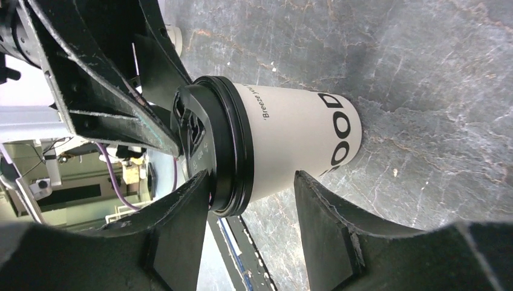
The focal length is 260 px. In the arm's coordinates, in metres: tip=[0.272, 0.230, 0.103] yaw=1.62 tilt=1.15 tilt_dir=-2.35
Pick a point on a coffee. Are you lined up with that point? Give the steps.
Coffee: pixel (290, 139)
Going straight down, the gripper lands at: (329, 162)
Error right in the picture ≈ 0.009 m (measured parallel to the ground, though from here the point appears left of the landing spot)
Error up in the picture ≈ 0.021 m
Picture right, in the arm's axes = (cos(yaw), sin(yaw)) = (cos(1.62), sin(1.62)) = (-0.049, 0.999)
Picture up, in the arm's axes = (-sin(yaw), cos(yaw)) = (-0.999, -0.049)
Move = error right · picture right + error up · picture up = 0.009 · (-0.049, 0.999) + 0.021 · (-0.999, -0.049) = (-0.021, 0.008) m
Goal = tip + move = (0.272, 0.230) + (-0.021, 0.008) = (0.251, 0.238) m
Length of the move = √((-0.021)² + 0.008²) = 0.022 m
Lined up (within 0.02 m)? 0.022 ≥ 0.02, so no
